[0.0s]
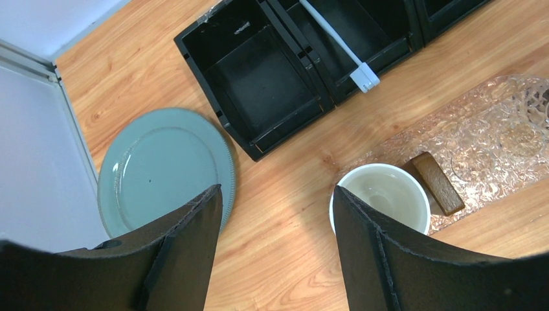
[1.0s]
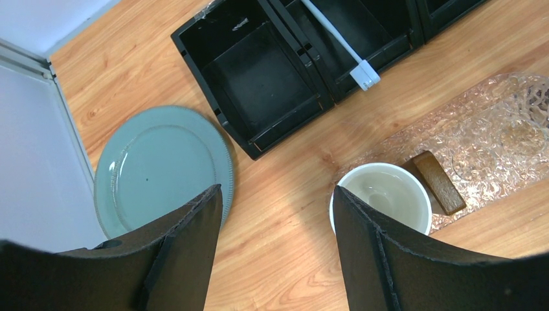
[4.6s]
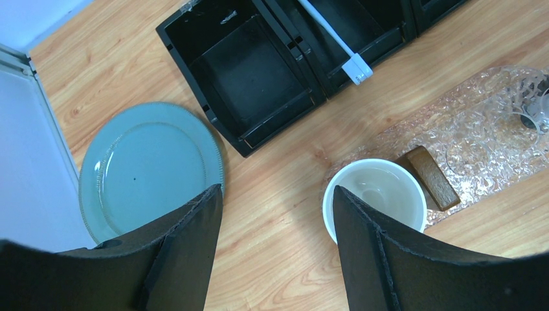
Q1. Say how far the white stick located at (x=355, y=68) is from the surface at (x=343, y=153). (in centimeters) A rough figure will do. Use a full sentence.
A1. Taking depth into account, the white stick located at (x=355, y=68) and the surface at (x=343, y=153) are 10 centimetres apart.

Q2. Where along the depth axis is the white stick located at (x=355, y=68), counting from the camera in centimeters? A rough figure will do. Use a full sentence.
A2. The white stick located at (x=355, y=68) appears at a camera distance of 30 centimetres.

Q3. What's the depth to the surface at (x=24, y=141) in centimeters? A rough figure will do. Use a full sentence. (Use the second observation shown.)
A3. Judging by eye, the surface at (x=24, y=141) is 42 centimetres from the camera.

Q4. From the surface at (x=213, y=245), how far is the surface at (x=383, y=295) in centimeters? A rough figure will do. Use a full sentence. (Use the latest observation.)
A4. Measured in 3D, the distance from the surface at (x=213, y=245) to the surface at (x=383, y=295) is 8 centimetres.

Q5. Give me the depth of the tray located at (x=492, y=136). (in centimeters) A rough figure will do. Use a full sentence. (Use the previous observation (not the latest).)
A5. The tray located at (x=492, y=136) has a depth from the camera of 31 centimetres.

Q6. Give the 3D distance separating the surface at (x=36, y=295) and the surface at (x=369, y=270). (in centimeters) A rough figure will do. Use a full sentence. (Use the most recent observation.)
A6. As the crow flies, the surface at (x=36, y=295) to the surface at (x=369, y=270) is 8 centimetres.

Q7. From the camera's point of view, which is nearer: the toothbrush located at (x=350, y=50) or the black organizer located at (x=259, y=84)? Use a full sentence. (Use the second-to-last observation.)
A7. Weighing the toothbrush located at (x=350, y=50) against the black organizer located at (x=259, y=84) for camera distance, the nearer is the toothbrush.

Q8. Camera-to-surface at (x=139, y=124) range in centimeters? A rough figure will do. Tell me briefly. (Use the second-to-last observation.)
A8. The surface at (x=139, y=124) sits 42 centimetres from the camera.

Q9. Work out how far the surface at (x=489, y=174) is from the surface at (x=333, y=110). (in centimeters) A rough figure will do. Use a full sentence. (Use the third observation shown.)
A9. From the surface at (x=489, y=174) to the surface at (x=333, y=110) it is 19 centimetres.

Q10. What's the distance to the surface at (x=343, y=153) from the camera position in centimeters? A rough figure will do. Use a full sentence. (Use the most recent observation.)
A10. In camera coordinates, the surface at (x=343, y=153) has a depth of 34 centimetres.

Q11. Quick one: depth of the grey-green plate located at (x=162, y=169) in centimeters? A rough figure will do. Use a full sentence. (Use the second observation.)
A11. The range from the camera to the grey-green plate located at (x=162, y=169) is 40 centimetres.

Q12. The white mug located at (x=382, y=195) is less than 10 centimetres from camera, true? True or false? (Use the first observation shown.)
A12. false

